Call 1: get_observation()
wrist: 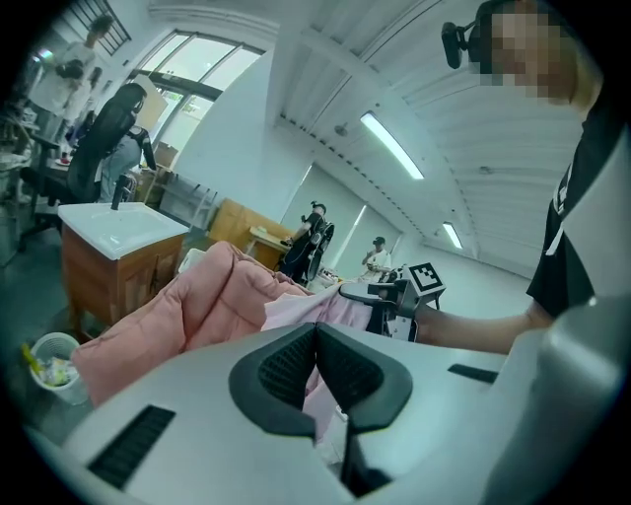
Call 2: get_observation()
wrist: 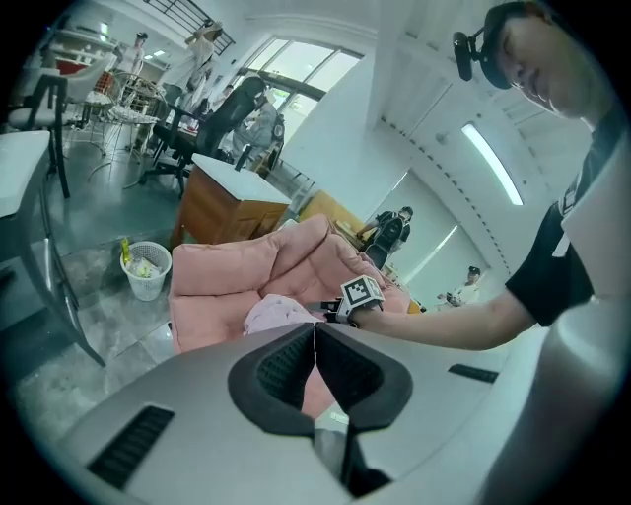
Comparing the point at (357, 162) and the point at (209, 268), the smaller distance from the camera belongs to the point at (209, 268).
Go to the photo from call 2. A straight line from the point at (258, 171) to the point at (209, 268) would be 281 centimetres long.
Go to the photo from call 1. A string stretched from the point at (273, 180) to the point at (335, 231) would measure 186 centimetres.
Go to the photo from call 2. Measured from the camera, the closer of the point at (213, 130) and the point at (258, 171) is the point at (213, 130).
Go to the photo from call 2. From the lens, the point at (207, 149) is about 90 centimetres away.
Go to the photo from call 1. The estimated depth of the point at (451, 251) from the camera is 348 centimetres.
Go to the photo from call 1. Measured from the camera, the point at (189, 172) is 206 centimetres away.
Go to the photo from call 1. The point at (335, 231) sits 364 centimetres from the camera.
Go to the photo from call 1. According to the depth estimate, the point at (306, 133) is 262 centimetres from the camera.
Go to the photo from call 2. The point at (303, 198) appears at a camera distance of 289 centimetres.
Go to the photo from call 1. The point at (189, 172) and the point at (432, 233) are 629 centimetres apart.
